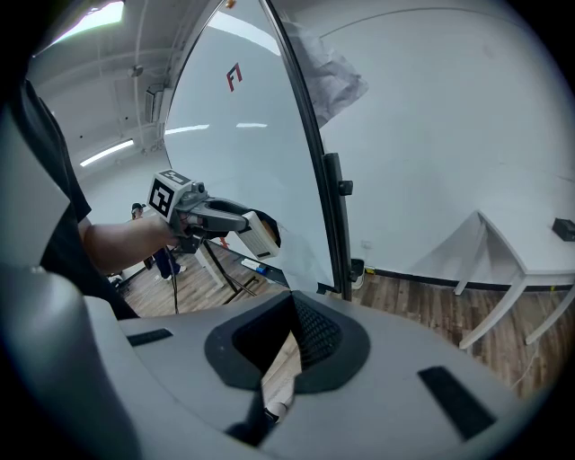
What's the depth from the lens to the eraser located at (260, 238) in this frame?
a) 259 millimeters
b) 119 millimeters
a

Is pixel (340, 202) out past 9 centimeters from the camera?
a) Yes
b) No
a

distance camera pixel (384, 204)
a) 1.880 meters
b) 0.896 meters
b

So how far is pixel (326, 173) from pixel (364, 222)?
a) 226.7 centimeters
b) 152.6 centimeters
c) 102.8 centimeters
c

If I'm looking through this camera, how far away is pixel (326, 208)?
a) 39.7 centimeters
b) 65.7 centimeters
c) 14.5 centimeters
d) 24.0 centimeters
d

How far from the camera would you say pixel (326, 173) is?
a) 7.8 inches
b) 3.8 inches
a

